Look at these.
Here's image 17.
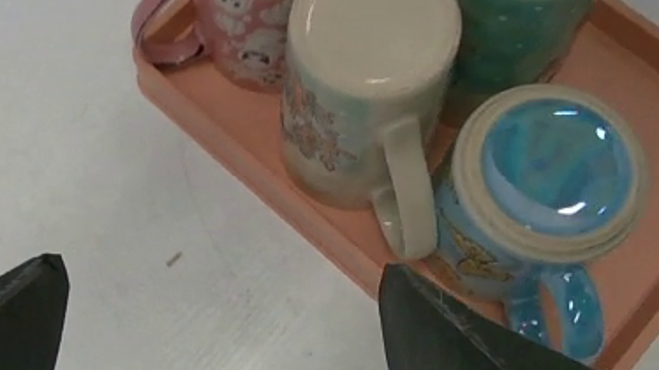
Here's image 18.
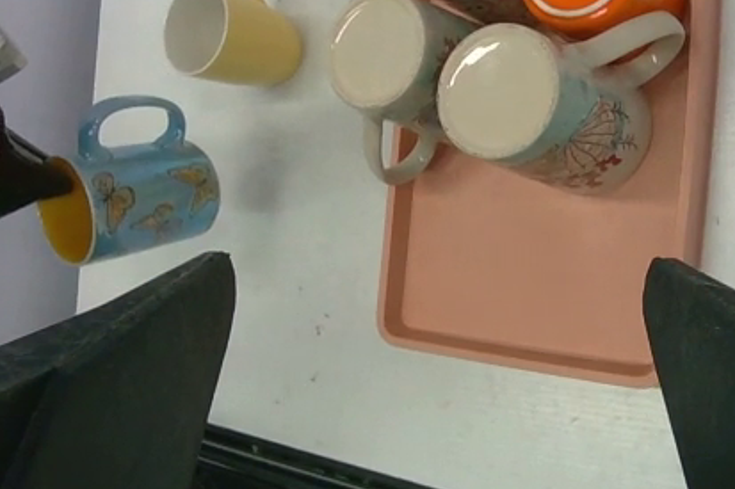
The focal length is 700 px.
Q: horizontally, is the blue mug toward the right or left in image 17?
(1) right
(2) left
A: (1) right
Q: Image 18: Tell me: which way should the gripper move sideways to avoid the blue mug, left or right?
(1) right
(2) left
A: (1) right
